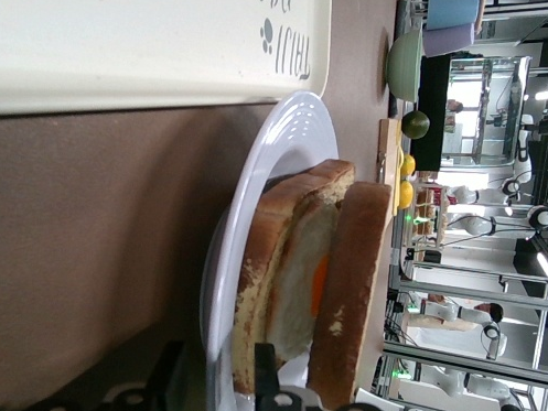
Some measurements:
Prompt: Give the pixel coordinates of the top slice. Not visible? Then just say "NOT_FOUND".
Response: (354, 282)

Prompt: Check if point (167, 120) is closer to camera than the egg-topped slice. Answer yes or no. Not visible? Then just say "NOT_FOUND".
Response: Yes

